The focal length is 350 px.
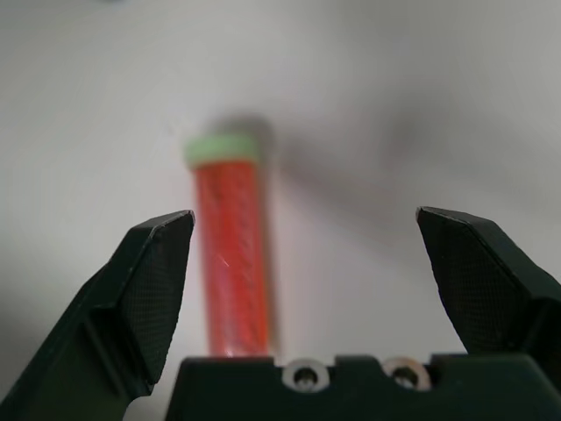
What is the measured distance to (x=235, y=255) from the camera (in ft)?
0.510

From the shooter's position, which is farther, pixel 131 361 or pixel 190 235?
pixel 190 235

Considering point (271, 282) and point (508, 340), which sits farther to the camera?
point (271, 282)

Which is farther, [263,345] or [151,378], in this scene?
[263,345]

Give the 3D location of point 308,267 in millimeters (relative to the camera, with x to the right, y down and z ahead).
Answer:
(15, 28, 167)

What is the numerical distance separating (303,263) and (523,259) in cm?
10.8

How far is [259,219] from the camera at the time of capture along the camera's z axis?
6.43 inches

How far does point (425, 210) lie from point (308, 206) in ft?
0.246

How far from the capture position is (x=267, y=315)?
6.43 inches

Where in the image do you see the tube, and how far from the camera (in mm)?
(233,254), 156 mm

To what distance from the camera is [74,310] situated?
59mm

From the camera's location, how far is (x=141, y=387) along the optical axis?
6.9 cm

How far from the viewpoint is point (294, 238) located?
168mm

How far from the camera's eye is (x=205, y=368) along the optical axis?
53 mm

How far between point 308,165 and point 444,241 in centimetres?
9.2

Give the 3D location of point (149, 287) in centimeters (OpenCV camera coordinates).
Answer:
(-2.6, 1.6, 7.1)

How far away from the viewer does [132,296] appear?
0.211ft
